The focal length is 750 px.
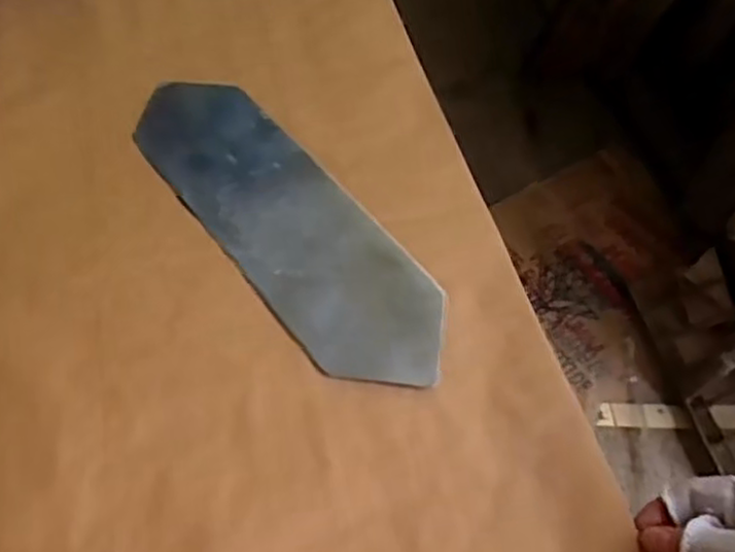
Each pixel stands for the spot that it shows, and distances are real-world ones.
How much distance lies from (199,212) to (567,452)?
29.6 cm

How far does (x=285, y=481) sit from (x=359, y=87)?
0.340 metres

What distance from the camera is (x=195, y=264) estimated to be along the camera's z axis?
50.8 centimetres

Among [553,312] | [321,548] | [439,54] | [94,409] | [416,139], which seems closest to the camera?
[321,548]

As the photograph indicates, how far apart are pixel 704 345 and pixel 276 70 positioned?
71.0 centimetres

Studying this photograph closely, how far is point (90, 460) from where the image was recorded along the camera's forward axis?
430 mm

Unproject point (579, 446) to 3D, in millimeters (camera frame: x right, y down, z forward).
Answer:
(122, 98, 429)

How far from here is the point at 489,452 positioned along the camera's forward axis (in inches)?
17.04

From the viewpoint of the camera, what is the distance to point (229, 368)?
1.521 feet

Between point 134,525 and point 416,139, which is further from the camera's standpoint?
point 416,139

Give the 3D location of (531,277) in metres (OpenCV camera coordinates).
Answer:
(0.247, 0.002, 1.124)

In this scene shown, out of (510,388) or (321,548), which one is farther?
(510,388)

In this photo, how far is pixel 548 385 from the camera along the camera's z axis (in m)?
0.453

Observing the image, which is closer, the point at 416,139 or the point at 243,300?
the point at 243,300

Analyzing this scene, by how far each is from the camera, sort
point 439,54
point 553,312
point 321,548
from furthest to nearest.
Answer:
1. point 439,54
2. point 553,312
3. point 321,548

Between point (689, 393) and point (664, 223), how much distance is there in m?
0.304

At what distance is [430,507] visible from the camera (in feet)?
1.364

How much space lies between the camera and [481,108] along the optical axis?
53.43 inches

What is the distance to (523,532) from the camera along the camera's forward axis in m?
0.405

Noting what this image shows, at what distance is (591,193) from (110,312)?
0.911 meters

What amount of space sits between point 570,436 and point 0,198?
0.424 m

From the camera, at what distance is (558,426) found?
43.8cm

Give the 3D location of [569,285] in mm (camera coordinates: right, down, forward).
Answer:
(299, 14, 1101)
